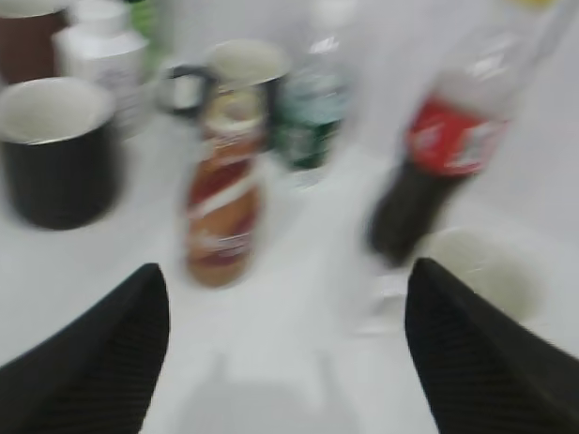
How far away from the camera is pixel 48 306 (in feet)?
0.95

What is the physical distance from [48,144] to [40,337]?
118mm

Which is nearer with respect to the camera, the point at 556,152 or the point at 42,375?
the point at 42,375

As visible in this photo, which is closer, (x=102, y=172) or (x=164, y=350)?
(x=164, y=350)

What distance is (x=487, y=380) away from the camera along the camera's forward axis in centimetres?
7.9

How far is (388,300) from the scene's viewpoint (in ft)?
1.06

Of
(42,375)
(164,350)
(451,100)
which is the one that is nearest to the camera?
(42,375)

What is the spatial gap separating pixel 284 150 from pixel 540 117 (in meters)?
0.21

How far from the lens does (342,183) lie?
39.7 cm

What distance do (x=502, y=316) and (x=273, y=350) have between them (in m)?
0.22

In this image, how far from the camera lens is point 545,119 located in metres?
0.37

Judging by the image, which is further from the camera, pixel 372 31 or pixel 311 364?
pixel 372 31

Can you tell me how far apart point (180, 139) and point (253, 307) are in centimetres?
17.6

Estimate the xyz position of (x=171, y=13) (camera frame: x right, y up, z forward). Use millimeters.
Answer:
(-131, 226, 509)

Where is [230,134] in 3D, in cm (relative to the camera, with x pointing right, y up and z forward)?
(-2.8, 3.9, 21.8)

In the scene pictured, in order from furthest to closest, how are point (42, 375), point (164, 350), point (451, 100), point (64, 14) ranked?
point (64, 14) → point (451, 100) → point (164, 350) → point (42, 375)

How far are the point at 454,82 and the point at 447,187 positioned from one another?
7.0cm

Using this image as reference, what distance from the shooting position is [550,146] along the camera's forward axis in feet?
1.25

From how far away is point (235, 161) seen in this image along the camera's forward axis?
0.753ft

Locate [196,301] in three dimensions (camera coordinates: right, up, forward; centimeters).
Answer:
(-6.0, -5.5, 30.3)

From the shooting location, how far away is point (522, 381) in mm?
69

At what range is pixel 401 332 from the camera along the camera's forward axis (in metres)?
0.31

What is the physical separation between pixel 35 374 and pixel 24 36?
14.71 inches
